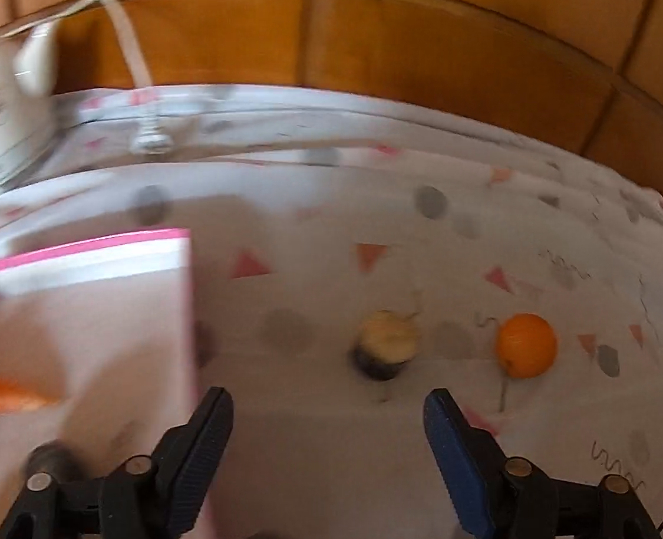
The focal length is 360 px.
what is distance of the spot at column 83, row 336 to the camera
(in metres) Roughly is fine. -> Around 0.17 m.
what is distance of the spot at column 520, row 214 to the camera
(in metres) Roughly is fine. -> Around 0.31 m.
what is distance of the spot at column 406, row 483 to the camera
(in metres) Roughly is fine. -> Around 0.15 m.
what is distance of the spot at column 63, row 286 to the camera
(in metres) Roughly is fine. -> Around 0.19 m.
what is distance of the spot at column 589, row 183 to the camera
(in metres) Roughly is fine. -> Around 0.39 m.
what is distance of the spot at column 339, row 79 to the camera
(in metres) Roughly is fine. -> Around 0.36 m.
